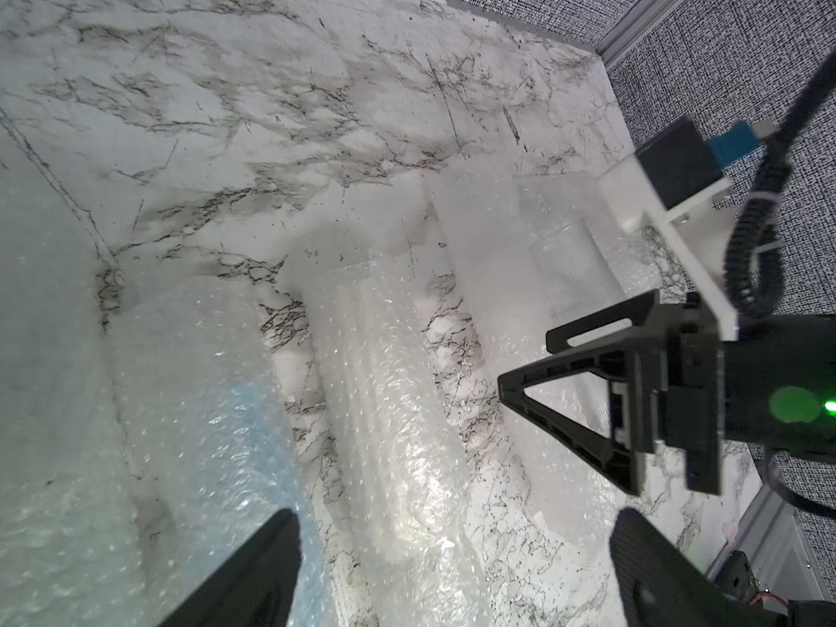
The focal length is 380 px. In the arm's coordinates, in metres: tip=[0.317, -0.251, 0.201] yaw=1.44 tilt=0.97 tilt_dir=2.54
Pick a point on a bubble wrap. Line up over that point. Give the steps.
Bubble wrap: at (196, 387)
Where the gripper would land: (305, 490)
Gap right in the picture: about -0.059 m
Gap up in the picture: about 0.046 m
Picture right, in the arm's axes = (cos(yaw), sin(yaw)) = (cos(1.44), sin(1.44)) = (0.130, 0.991)
Picture up, in the arm's axes = (-sin(yaw), cos(yaw)) = (-0.991, 0.130)
Move = gap right * picture right + gap up * picture up = -0.059 * (0.130, 0.991) + 0.046 * (-0.991, 0.130) = (-0.053, -0.052) m
Target = tip + move = (0.317, -0.251) + (-0.053, -0.052) = (0.264, -0.303) m
Length of the move = sqrt((-0.053)^2 + (-0.052)^2) = 0.074 m
Lined up to begin with (within 0.02 m)? 0.074 >= 0.02, so no
